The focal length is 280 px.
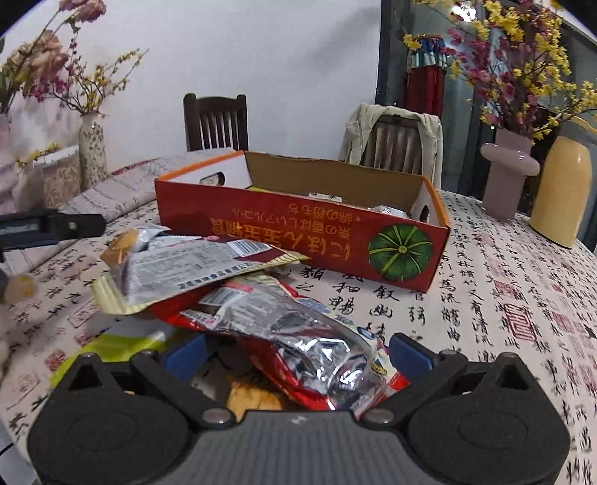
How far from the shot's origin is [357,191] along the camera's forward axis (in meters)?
0.44

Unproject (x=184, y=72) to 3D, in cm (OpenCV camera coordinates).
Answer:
(-43.2, -73.4, 77.7)

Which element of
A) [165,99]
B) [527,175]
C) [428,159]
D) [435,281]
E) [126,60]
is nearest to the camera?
[435,281]

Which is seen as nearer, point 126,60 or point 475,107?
point 126,60

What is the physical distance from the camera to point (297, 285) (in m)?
0.25

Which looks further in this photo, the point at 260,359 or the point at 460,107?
the point at 460,107

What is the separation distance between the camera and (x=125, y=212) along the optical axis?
1.245 ft

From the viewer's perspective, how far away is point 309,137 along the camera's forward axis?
5.941 feet

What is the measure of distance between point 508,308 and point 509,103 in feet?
1.53

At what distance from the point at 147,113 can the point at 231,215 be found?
2.489ft

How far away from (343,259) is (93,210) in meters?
0.44

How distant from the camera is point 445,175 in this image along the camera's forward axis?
190.7 centimetres

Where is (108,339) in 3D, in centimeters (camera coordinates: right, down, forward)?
(-12.7, 4.7, 14.7)

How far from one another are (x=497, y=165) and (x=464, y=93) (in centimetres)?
177.8

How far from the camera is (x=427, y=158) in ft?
3.92

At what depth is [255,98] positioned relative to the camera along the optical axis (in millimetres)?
1294

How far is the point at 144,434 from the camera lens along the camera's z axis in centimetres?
4.4

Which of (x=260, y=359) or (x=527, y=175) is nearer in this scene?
(x=260, y=359)

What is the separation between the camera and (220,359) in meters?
0.17

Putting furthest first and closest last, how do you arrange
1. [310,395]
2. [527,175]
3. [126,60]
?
1. [126,60]
2. [527,175]
3. [310,395]

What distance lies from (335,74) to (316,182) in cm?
165.0

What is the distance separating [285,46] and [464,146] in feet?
4.91

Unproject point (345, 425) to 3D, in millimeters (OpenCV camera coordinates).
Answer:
(10, 34, 53)
